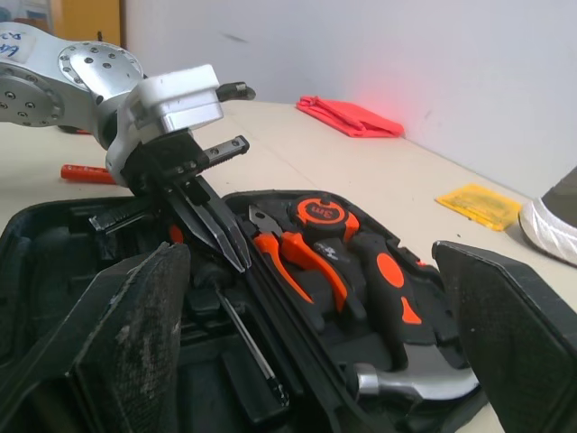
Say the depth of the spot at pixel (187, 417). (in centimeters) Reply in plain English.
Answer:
17.8 cm, roughly.
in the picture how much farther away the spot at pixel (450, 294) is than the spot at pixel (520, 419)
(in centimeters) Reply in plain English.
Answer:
2.7 cm.
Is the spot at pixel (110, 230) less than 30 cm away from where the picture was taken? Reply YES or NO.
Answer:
YES
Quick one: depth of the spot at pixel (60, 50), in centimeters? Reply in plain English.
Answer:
The depth is 25.5 cm.
